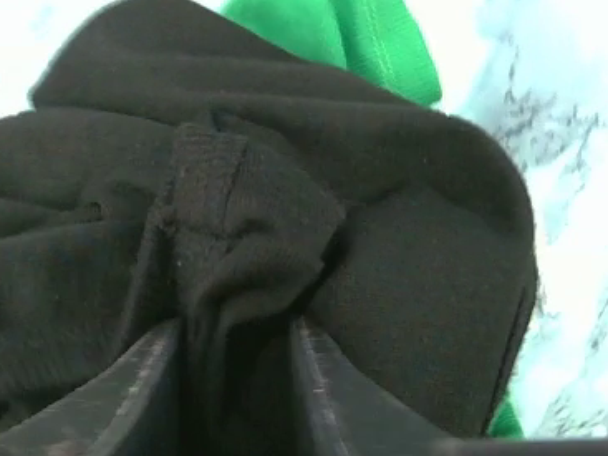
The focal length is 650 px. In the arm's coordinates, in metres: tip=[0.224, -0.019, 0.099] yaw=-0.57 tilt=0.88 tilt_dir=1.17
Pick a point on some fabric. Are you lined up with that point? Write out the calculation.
Fabric: pixel (229, 203)
Where the gripper would land, going straight down: (237, 335)
Gap right in the image: about 0.006 m
Gap up in the image: about 0.028 m
Image right, in the arm's axes = (cos(yaw), sin(yaw)) = (cos(-0.57), sin(-0.57)) = (0.842, -0.540)
Image up, in the arm's axes = (-sin(yaw), cos(yaw)) = (0.540, 0.842)
Move = gap right * image right + gap up * image up = 0.006 * (0.842, -0.540) + 0.028 * (0.540, 0.842) = (0.020, 0.020) m
Target = tip + move = (0.224, -0.019) + (0.020, 0.020) = (0.244, 0.001) m
Length of the move = sqrt(0.020^2 + 0.020^2) = 0.028 m
Lined up (within 0.02 m)? 0.028 >= 0.02, so no
